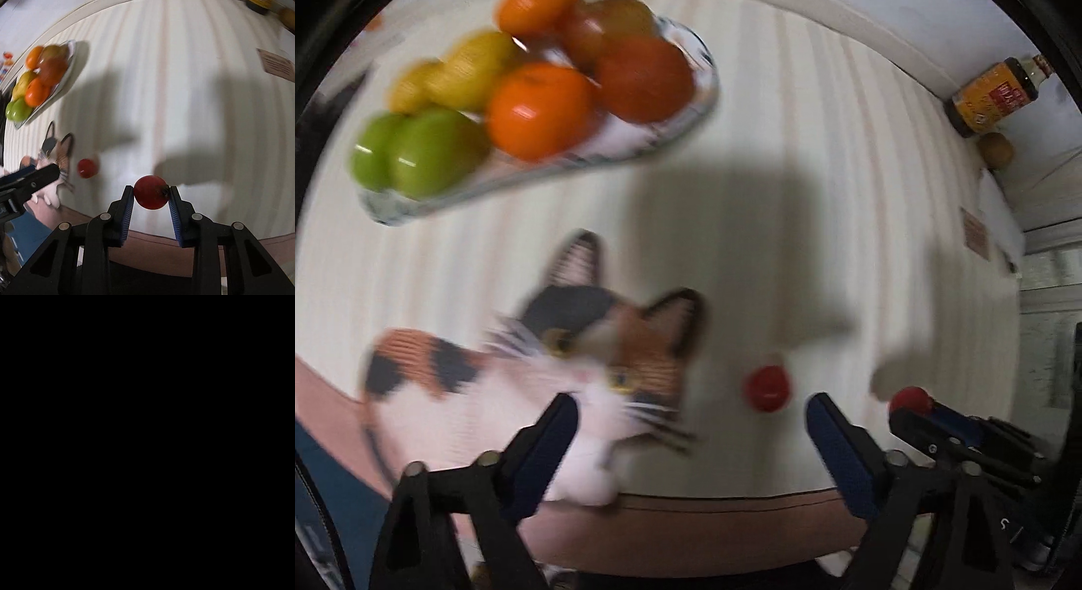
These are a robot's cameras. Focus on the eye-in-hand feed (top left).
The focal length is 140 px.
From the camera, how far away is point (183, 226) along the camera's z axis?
6.9 centimetres

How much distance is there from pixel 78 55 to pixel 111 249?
14.15 inches

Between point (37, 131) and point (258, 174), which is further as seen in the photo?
point (37, 131)

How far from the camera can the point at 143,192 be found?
4.31 inches

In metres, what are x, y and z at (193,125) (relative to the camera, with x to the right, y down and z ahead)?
(0.050, -0.025, 0.149)

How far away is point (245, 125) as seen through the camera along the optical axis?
13.1 cm

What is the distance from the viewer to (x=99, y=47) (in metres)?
0.201

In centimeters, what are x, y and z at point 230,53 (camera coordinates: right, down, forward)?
(11.3, -13.3, 13.7)

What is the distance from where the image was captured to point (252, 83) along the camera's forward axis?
0.128 meters

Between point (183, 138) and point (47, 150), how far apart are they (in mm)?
239

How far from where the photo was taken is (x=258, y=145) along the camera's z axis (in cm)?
12.4

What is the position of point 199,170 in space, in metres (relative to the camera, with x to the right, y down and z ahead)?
(0.057, 0.024, 0.143)

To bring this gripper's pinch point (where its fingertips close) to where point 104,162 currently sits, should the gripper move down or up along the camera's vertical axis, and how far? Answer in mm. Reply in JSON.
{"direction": "up", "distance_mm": 23}

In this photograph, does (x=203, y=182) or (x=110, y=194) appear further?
(x=110, y=194)

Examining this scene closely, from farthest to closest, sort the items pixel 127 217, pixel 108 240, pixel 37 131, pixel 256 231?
pixel 37 131, pixel 256 231, pixel 127 217, pixel 108 240

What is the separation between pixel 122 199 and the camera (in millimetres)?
97

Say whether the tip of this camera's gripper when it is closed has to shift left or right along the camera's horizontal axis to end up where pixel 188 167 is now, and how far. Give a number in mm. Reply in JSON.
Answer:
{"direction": "right", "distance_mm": 41}

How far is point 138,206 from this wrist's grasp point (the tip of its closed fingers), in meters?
0.046

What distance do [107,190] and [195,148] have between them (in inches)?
4.82

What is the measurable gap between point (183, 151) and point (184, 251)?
0.129 meters

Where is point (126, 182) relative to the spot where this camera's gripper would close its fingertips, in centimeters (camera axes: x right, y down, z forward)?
(-3.0, 0.0, 3.9)

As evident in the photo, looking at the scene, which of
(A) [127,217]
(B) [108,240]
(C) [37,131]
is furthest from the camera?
(C) [37,131]

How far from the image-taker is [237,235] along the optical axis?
0.172 ft

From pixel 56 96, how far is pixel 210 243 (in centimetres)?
30.8

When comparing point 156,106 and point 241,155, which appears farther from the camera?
point 156,106

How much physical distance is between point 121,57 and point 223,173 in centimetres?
21.5

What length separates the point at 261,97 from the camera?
12.4 centimetres
